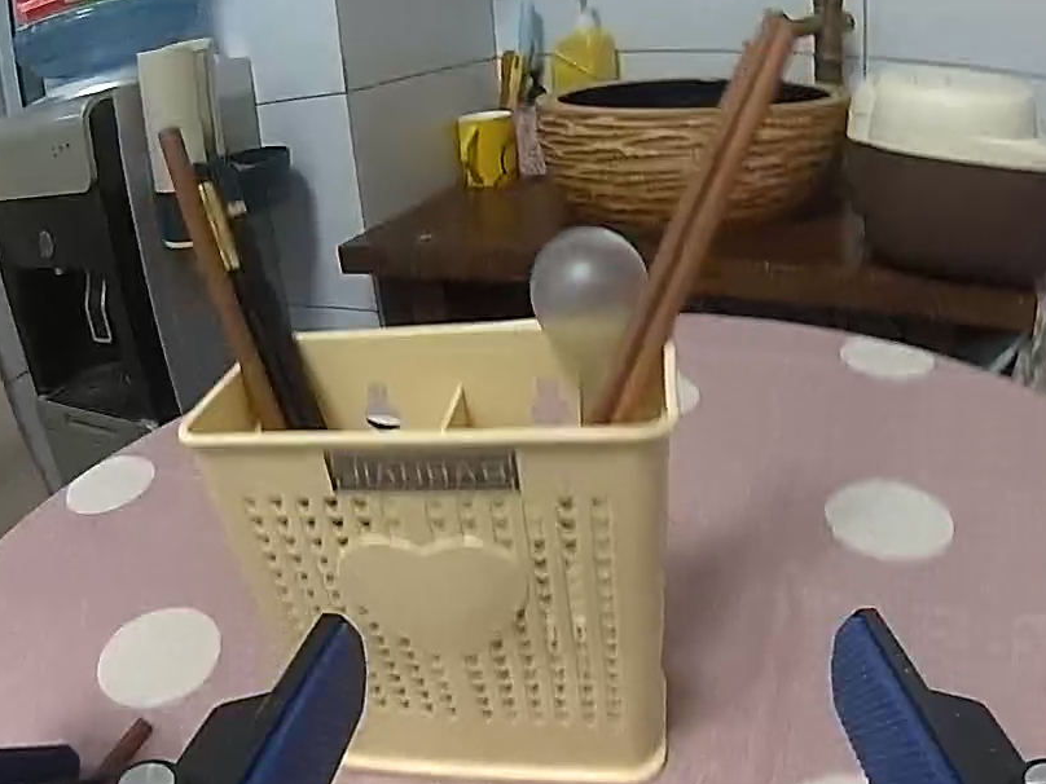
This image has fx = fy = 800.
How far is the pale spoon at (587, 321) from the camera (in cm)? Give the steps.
Real size ~ 3.2 cm
Opposite edges: (530, 299), (624, 336)
Size in pixels = sqrt((624 - 530)**2 + (336 - 299)**2) = 101 px
Distance = focal length * real size / size in pixels = 800 * 3.2 / 101 = 25.3 cm
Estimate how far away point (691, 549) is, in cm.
39.3
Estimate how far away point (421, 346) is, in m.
0.262
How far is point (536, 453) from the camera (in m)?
0.199
